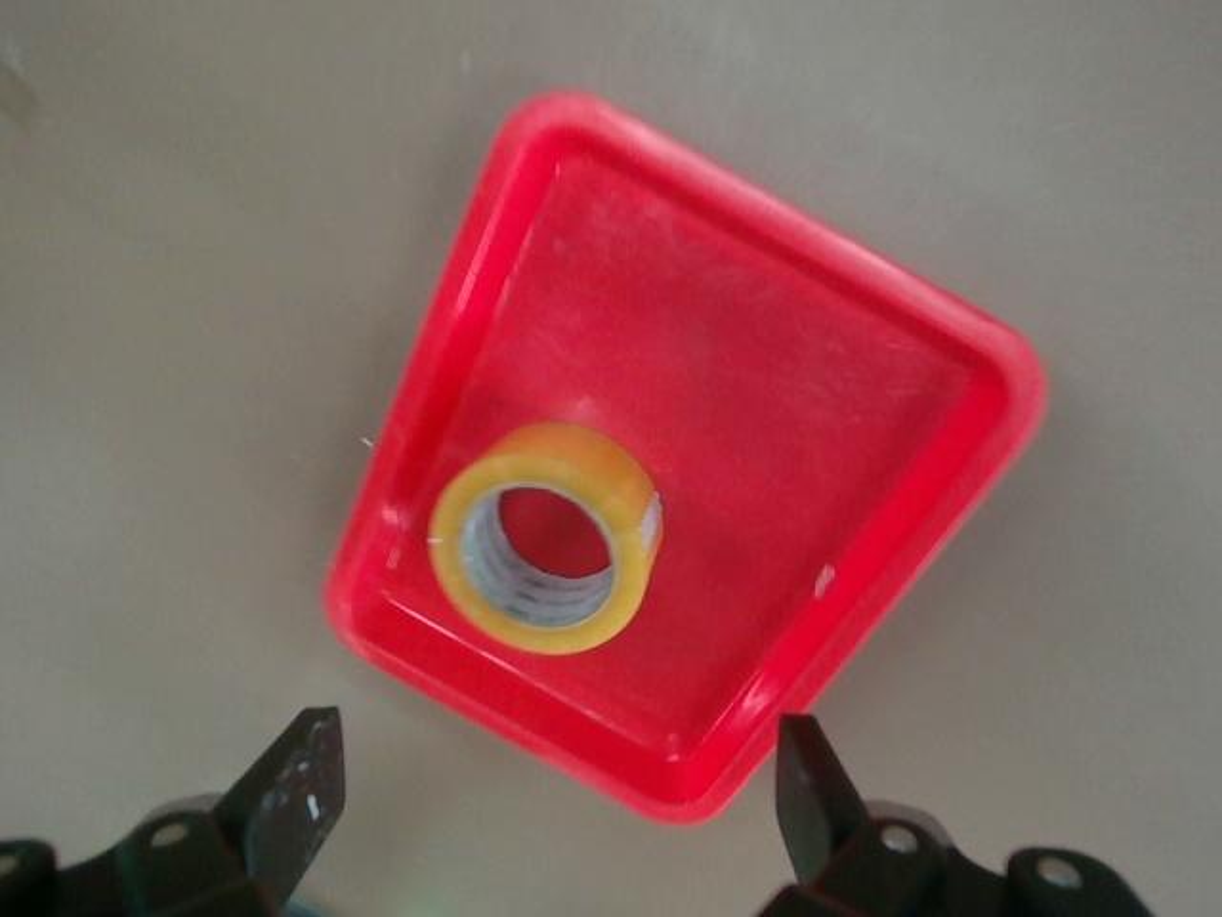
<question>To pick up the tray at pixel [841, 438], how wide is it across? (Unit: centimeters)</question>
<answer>26.6 cm</answer>
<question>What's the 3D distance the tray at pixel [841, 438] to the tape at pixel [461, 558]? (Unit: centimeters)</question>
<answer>20.0 cm</answer>
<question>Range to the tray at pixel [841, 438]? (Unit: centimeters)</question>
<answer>36.1 cm</answer>
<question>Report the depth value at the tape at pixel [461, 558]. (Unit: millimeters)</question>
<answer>380 mm</answer>
